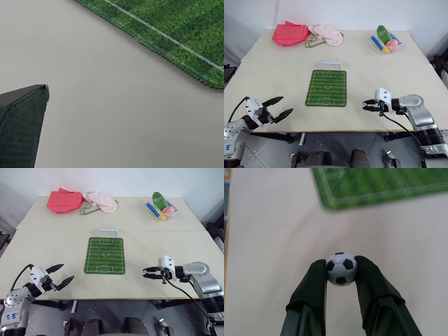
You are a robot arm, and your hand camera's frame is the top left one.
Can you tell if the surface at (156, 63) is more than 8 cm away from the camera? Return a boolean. True
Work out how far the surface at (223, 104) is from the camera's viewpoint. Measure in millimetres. Approximately 159 mm.
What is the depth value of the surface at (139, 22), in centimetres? Approximately 21.2 cm.
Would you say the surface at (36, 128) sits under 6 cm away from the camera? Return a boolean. False
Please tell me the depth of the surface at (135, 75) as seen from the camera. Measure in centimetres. Approximately 18.1 cm.
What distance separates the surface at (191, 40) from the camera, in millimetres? Approximately 194 mm.
